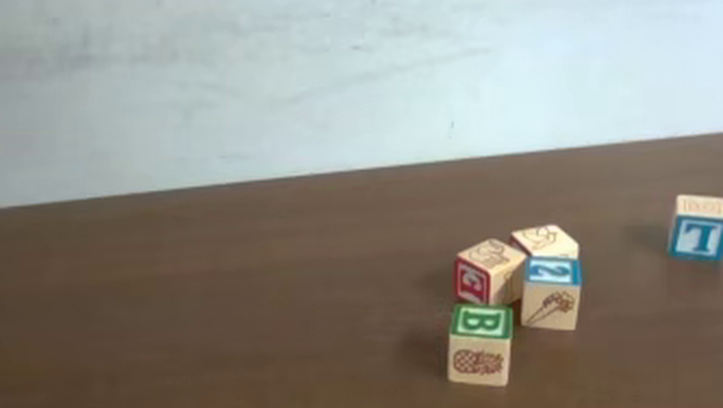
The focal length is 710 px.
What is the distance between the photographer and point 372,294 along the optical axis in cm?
45.2

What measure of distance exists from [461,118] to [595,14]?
132 millimetres

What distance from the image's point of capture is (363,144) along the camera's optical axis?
2.054 ft

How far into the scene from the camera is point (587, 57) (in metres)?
0.617

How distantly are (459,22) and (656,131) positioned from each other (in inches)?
8.23

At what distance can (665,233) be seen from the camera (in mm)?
503

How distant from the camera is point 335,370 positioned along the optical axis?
0.384 meters

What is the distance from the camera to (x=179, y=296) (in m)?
0.460

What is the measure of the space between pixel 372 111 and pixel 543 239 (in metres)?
0.224

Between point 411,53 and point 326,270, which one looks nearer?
point 326,270

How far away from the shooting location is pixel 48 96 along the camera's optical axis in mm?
575

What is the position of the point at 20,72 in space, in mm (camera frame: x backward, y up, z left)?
(-565, 108, 279)

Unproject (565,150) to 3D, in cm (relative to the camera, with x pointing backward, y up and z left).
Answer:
(-64.5, 4.5, -17.7)

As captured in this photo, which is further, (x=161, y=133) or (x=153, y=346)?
(x=161, y=133)

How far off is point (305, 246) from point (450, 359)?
179 mm

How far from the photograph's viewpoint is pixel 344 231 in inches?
20.93

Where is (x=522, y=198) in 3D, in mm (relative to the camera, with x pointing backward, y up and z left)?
(-564, 3, -123)

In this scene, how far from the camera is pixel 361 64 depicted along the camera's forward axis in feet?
1.955

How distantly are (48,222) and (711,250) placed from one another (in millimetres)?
498

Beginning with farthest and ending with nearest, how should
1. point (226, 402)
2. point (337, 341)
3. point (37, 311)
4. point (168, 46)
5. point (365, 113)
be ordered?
point (365, 113) → point (168, 46) → point (37, 311) → point (337, 341) → point (226, 402)

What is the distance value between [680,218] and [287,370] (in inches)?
10.50

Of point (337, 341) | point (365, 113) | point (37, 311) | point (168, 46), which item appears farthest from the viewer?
point (365, 113)
